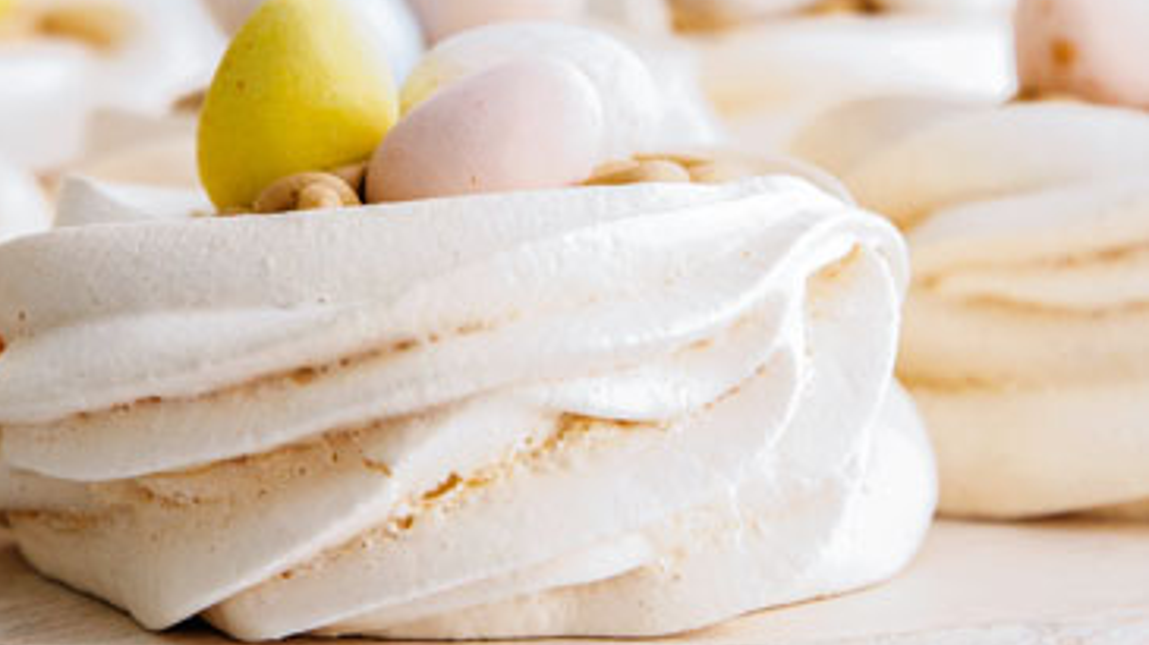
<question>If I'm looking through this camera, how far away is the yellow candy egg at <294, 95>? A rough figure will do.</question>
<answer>Approx. 56 centimeters.</answer>
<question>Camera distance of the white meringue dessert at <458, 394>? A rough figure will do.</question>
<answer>Approx. 52 centimeters.</answer>
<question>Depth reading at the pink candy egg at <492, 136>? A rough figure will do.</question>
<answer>Approx. 54 centimeters.</answer>
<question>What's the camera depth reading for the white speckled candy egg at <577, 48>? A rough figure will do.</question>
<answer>Approx. 57 centimeters.</answer>
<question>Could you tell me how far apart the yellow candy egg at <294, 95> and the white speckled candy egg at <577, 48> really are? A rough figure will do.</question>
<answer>Approx. 4 centimeters.</answer>
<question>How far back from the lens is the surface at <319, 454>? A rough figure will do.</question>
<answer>Approx. 53 centimeters.</answer>
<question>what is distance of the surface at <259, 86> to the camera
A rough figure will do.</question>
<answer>Approx. 56 centimeters.</answer>
